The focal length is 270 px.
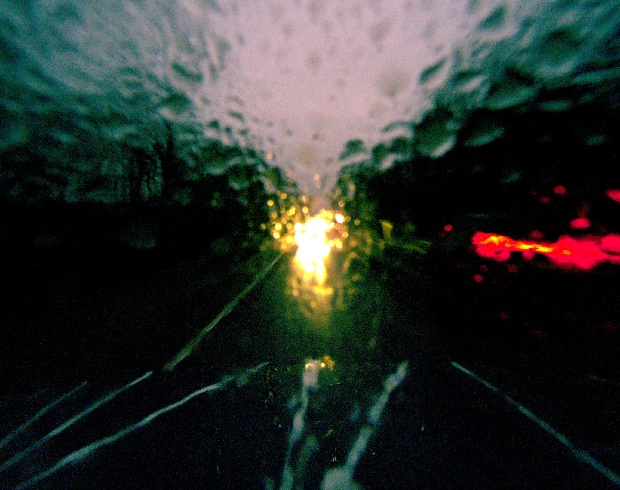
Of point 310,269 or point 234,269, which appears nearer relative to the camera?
point 310,269

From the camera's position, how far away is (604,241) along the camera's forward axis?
273 cm

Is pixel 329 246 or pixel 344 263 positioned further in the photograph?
pixel 329 246

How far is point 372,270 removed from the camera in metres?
9.08

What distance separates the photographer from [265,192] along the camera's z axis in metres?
41.6

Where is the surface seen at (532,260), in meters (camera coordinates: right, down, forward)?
(2.76, 0.19, 3.39)

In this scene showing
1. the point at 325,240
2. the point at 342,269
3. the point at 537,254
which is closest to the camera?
the point at 537,254

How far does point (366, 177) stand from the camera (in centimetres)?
6539

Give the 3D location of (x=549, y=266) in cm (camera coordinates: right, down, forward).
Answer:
(280, 25, 320)

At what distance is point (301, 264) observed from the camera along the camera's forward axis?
10.6m

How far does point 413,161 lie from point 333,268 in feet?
144

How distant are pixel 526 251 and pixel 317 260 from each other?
28.2 feet

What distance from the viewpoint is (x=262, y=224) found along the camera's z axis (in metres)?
51.6

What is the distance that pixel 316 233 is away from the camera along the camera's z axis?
32.2 m

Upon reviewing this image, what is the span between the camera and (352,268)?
9.61 meters

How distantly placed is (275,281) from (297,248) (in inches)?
364

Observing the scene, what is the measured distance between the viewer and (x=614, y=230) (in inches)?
106

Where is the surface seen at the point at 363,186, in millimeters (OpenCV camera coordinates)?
(14919, -16321, 75486)

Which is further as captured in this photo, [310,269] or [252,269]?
[252,269]

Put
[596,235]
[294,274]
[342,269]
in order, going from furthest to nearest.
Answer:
[342,269] > [294,274] > [596,235]

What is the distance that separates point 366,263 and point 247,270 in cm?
461

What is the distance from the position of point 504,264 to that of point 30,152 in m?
14.3

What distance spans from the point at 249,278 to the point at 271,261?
12.3ft
